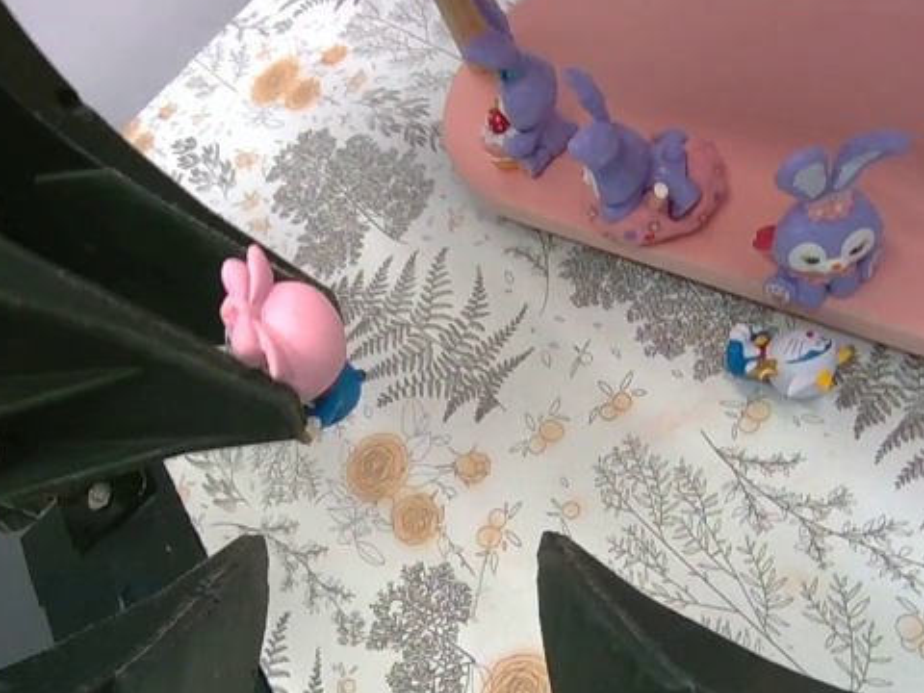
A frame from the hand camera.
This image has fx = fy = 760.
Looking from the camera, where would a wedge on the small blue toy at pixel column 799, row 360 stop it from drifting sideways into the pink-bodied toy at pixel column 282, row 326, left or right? left
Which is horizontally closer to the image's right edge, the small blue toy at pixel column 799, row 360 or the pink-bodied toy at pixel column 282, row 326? the small blue toy
